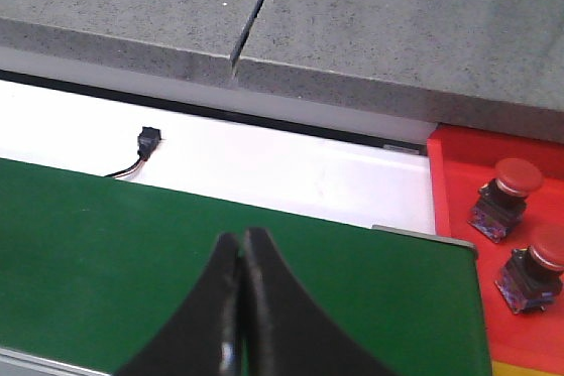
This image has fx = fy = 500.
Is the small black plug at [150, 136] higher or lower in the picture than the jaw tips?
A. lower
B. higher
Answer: B
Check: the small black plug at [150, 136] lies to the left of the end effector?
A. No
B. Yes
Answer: B
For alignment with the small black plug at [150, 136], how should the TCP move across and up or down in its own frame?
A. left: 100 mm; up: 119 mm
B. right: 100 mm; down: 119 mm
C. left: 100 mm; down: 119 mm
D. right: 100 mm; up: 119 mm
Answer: C
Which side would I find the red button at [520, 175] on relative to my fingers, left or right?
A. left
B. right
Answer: B
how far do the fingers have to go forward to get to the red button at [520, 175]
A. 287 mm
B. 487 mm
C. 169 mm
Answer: A
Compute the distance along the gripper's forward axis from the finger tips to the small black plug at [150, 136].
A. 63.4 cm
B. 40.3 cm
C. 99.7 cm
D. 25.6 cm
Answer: B
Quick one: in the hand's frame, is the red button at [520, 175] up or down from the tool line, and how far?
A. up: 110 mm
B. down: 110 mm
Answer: B
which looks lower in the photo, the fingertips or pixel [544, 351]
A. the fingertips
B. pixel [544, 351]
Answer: B
